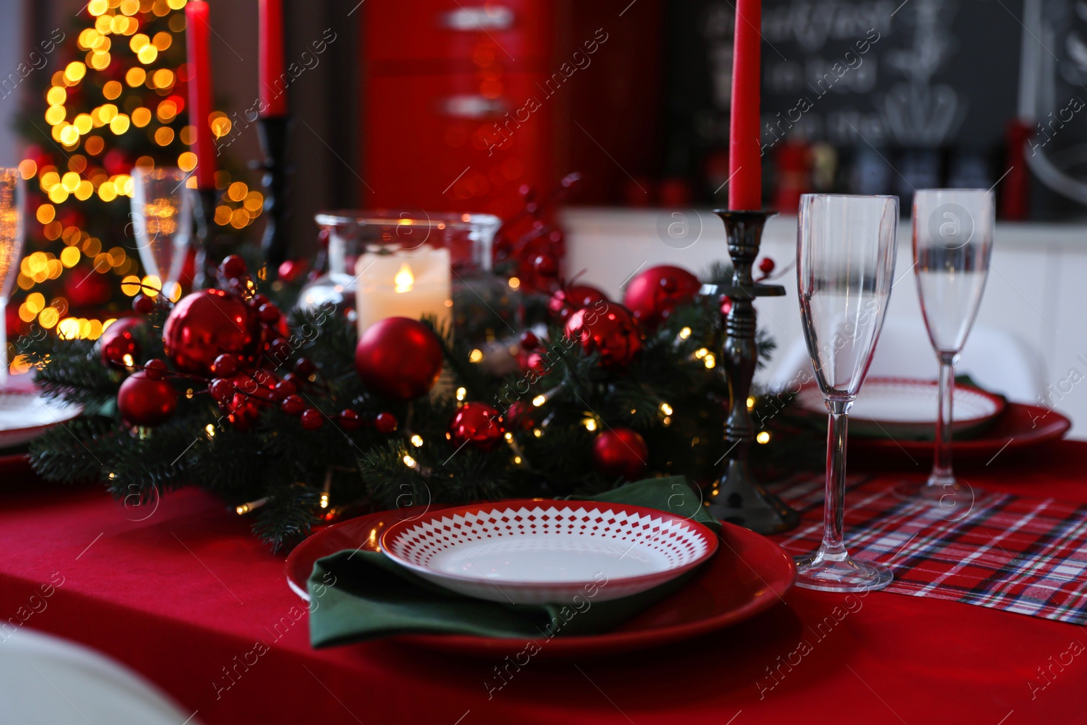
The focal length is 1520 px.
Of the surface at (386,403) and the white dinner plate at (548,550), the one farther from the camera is the surface at (386,403).
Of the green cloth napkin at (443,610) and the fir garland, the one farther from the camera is the fir garland.
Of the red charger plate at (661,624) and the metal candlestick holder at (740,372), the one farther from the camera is the metal candlestick holder.
